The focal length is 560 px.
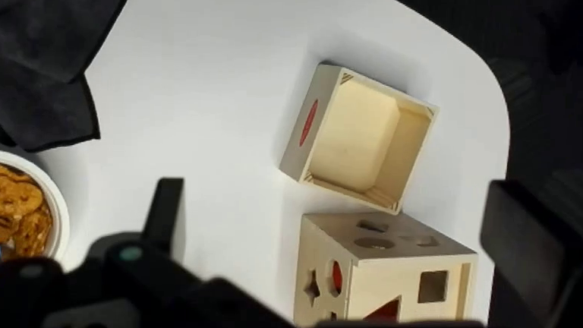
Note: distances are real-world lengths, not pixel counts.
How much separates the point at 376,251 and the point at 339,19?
26.2cm

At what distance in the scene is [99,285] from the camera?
0.360 ft

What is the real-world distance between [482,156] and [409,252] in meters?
0.229

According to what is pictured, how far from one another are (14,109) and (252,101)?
0.823ft

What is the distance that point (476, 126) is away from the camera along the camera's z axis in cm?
74.1

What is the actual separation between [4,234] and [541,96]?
158.9 centimetres

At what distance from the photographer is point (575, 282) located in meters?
0.107

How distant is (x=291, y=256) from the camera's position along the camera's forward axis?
2.250ft

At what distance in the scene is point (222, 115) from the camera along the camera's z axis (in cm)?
61.4

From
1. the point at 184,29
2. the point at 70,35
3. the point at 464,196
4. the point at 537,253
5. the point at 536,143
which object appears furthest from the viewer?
the point at 536,143

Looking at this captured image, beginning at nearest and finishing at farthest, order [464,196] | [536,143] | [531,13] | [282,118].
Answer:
1. [282,118]
2. [464,196]
3. [531,13]
4. [536,143]

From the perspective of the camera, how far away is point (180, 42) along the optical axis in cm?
57.9

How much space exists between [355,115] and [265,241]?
0.605 feet

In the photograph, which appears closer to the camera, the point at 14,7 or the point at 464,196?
the point at 14,7

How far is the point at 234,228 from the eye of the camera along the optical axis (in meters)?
0.651

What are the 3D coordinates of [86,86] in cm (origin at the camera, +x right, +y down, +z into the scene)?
(-21.0, -7.9, 54.9)

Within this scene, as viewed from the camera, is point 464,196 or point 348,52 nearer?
point 348,52

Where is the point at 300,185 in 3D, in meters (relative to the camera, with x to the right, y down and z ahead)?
(0.009, 0.025, 0.669)

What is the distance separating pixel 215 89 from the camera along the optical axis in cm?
60.6

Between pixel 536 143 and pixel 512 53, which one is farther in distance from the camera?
pixel 536 143

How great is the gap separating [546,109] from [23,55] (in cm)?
159.4

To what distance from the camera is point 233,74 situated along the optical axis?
609 millimetres

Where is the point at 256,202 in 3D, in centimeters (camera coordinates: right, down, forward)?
(-4.1, 4.5, 65.4)
